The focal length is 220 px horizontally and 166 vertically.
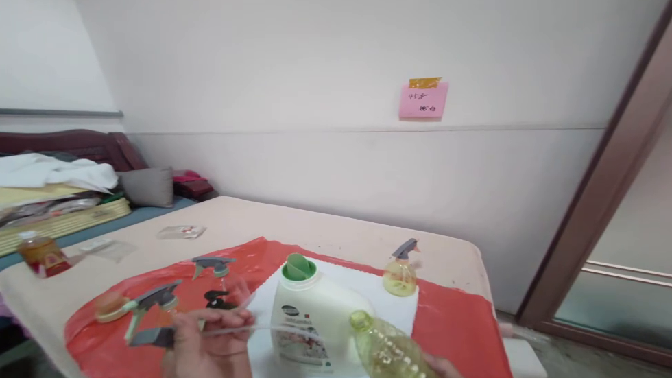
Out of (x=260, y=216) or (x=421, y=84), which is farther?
(x=260, y=216)

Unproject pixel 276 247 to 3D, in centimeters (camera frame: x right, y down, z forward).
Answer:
(-20.4, 26.4, 73.8)

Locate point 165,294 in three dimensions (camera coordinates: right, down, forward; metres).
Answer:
(-0.305, 0.250, 0.378)

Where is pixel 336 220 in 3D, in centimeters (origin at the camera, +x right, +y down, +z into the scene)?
(0.0, 18.6, 98.2)

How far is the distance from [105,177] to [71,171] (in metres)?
0.120

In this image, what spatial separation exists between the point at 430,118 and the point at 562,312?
1.042 metres

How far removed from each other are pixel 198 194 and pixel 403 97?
1.225m

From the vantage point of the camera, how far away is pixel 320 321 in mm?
330

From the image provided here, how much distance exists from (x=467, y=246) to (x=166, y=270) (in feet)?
3.176

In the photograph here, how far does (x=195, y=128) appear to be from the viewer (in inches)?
49.75

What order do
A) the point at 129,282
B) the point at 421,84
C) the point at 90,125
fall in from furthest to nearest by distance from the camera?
the point at 90,125 > the point at 421,84 > the point at 129,282

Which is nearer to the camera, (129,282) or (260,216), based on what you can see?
(129,282)

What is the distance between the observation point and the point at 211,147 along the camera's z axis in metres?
1.244

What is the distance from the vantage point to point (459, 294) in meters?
0.580

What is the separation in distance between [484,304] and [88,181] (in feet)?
5.085

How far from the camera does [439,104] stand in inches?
28.11

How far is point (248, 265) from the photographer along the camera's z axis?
25.45 inches

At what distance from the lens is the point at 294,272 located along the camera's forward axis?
313mm

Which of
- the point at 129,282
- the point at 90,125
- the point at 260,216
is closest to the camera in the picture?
the point at 129,282

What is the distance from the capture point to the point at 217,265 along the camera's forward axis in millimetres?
472

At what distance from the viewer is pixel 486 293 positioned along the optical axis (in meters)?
0.606

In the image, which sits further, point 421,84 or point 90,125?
point 90,125

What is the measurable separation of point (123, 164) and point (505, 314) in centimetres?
229.0
